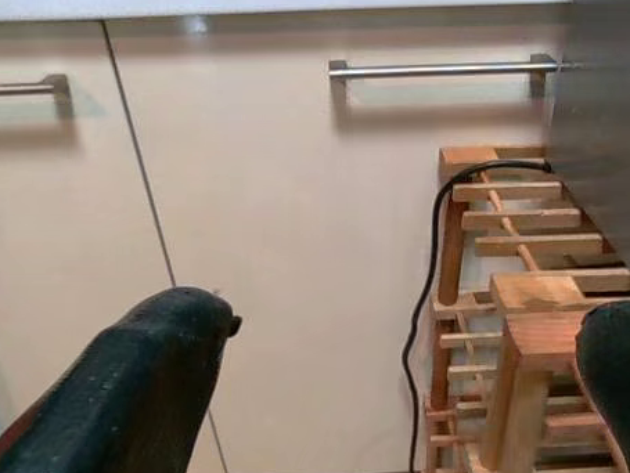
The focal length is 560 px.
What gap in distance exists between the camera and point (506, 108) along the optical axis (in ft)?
1.622

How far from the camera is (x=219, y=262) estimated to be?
61.4 centimetres

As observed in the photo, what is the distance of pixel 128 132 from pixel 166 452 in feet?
1.643

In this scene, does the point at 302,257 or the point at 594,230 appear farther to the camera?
the point at 302,257

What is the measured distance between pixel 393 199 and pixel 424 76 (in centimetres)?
13.1

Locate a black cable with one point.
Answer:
(406, 353)

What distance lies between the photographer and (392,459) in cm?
85.7

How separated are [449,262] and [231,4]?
30.9cm

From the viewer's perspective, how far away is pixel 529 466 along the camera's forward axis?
0.360 metres

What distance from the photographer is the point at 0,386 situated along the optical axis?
772 millimetres

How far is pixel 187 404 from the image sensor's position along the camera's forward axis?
0.278ft

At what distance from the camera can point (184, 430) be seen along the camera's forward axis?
84 mm

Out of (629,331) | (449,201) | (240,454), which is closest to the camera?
(629,331)

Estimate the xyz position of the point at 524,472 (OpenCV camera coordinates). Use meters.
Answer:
(0.143, 0.162, 0.362)

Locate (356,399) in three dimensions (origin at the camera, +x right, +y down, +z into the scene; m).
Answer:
(0.058, 0.225, 0.758)

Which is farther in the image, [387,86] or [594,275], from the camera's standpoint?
[387,86]

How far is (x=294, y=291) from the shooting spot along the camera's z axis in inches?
24.96

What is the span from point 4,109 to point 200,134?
0.567 ft
